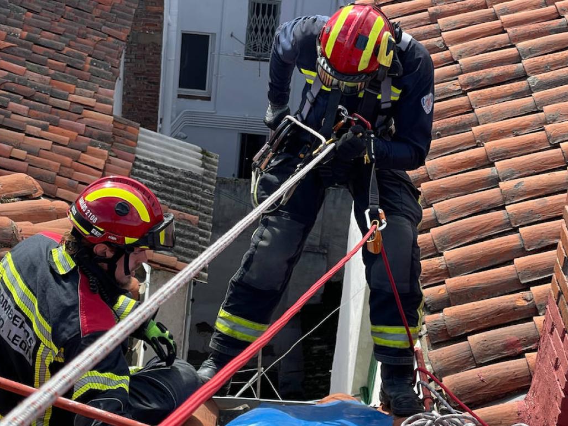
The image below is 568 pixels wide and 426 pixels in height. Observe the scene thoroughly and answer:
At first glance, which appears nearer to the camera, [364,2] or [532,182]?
[532,182]

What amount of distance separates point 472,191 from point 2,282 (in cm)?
367

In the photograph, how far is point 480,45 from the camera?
7.57 m

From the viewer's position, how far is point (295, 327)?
17936 millimetres

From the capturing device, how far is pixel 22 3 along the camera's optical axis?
1136cm

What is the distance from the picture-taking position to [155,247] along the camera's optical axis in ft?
12.5

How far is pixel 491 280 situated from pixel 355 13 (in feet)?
6.32

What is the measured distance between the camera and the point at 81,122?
9800 mm

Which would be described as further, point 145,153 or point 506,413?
point 145,153

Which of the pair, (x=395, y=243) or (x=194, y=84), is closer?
(x=395, y=243)

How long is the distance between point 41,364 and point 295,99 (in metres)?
18.7

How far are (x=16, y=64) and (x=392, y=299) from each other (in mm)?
7085

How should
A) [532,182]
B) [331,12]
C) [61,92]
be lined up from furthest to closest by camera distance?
[331,12], [61,92], [532,182]

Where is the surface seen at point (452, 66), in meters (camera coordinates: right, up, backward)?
(1.46, 1.27, -7.47)

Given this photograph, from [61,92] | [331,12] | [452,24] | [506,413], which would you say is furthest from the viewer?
[331,12]

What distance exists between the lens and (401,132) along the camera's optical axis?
483cm

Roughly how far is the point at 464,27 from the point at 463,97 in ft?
3.56

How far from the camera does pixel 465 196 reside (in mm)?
6138

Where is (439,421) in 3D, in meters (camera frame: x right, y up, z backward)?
(0.69, -0.92, -3.81)

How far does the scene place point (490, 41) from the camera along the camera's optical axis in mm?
7580

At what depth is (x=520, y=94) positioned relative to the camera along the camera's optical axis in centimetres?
693

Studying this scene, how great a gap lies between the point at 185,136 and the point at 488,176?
1622 cm

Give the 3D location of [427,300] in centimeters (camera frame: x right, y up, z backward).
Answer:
(91, -55, -543)
